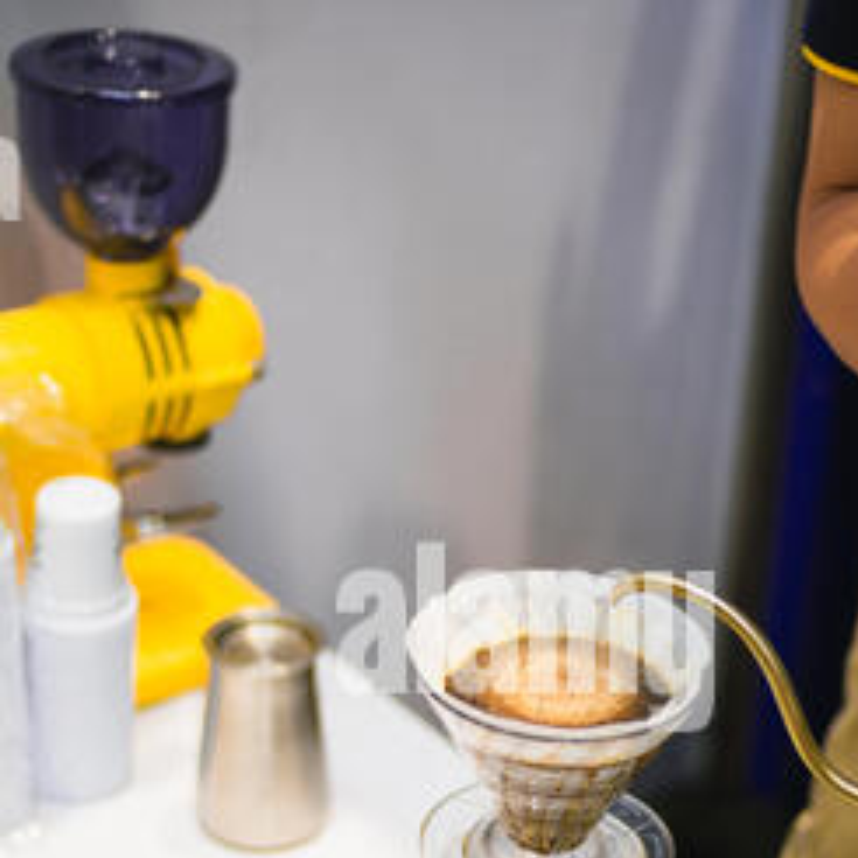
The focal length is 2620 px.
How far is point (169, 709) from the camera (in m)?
1.10
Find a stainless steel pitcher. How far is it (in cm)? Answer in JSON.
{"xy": [264, 733], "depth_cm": 98.9}
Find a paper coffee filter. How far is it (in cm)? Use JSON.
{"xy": [555, 754], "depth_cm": 81.8}
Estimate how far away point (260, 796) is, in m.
1.00
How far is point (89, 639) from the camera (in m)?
0.99
